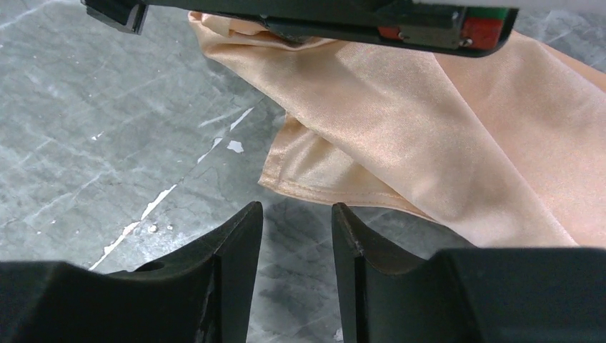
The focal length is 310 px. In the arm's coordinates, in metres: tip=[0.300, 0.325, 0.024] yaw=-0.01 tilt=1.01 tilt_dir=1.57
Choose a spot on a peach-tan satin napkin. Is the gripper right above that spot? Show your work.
Peach-tan satin napkin: pixel (455, 139)
Where the gripper would land: (298, 209)
Offset right in the picture ≈ 0.072 m
Offset up in the picture ≈ 0.031 m
Picture right, in the arm's axes = (cos(yaw), sin(yaw)) = (cos(-0.01), sin(-0.01)) = (1.000, -0.010)
Picture up, in the arm's axes = (-sin(yaw), cos(yaw)) = (0.010, 1.000)
Move = offset right · picture right + offset up · picture up = 0.072 · (1.000, -0.010) + 0.031 · (0.010, 1.000) = (0.072, 0.030) m
New position = tip + move = (0.300, 0.325) + (0.072, 0.030) = (0.372, 0.355) m
Length of the move = √(0.072² + 0.030²) = 0.078 m
Lined up (within 0.02 m)? 0.078 ≥ 0.02, so no
